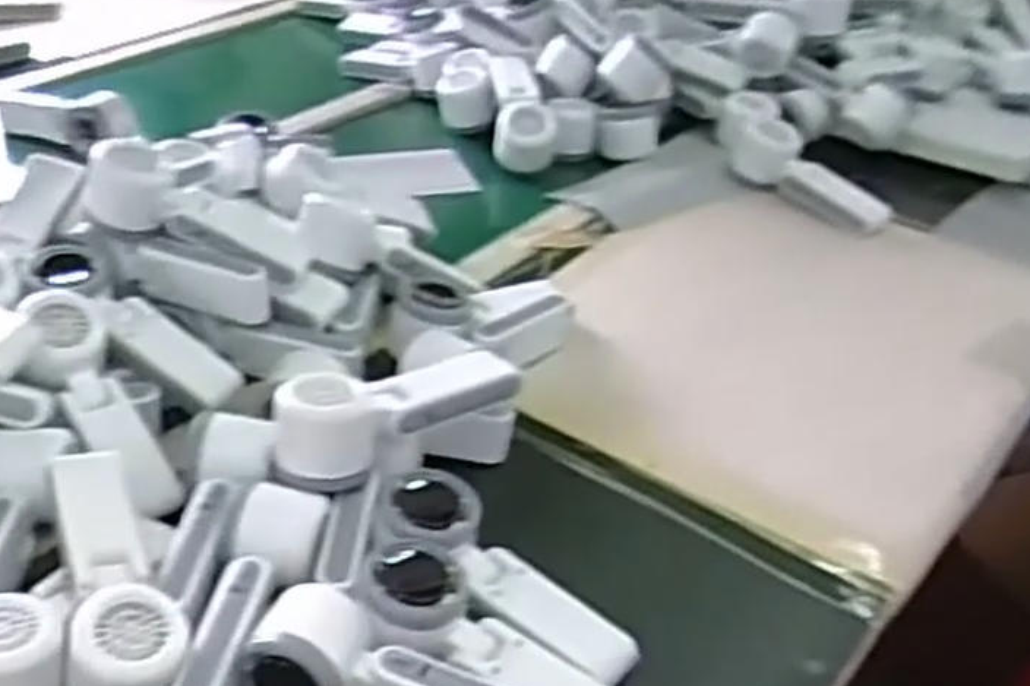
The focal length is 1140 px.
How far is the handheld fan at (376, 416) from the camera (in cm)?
70.6
